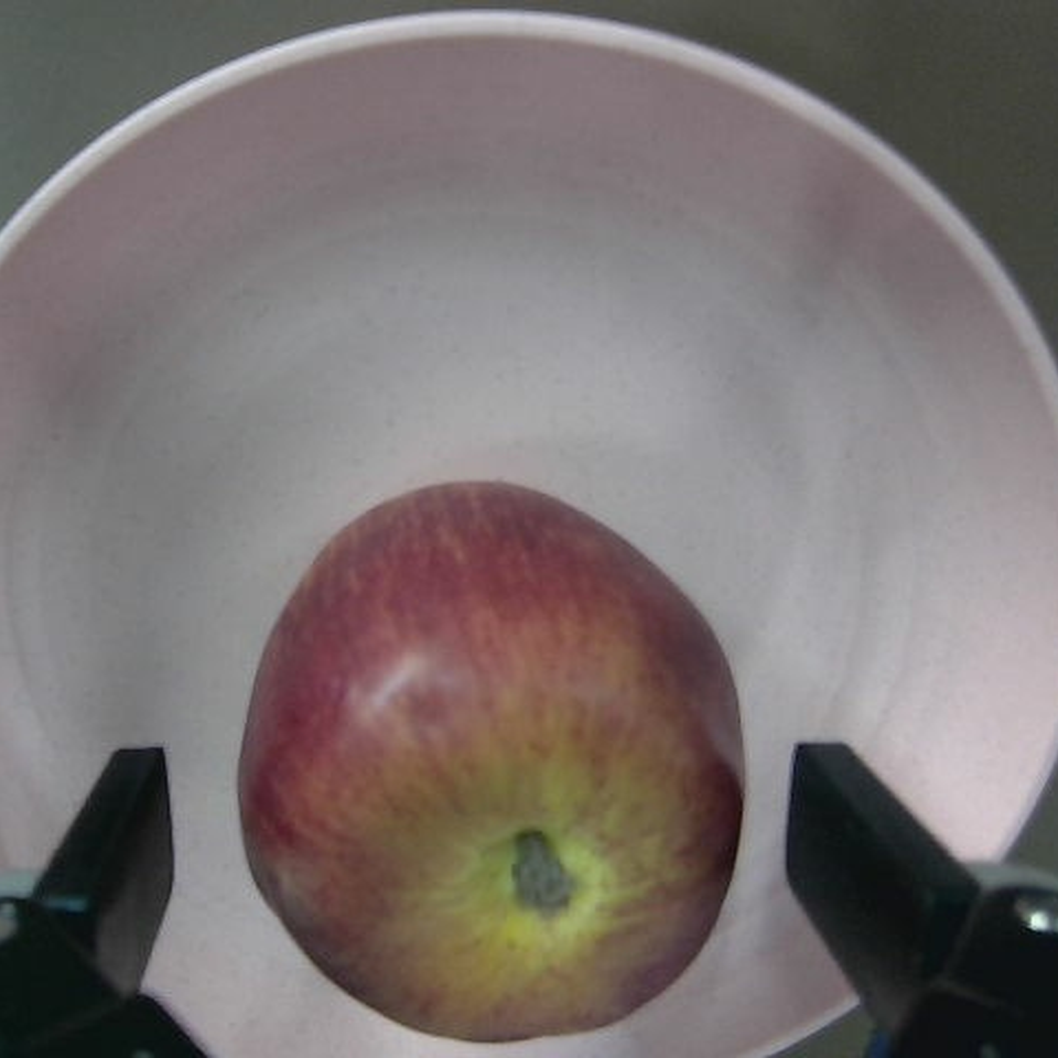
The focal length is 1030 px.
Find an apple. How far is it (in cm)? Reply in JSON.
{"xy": [488, 776], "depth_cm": 12.2}
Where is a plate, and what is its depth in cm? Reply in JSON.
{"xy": [576, 258], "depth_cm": 16.5}
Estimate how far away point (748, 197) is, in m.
0.151
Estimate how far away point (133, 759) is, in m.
0.138
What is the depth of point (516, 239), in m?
0.164
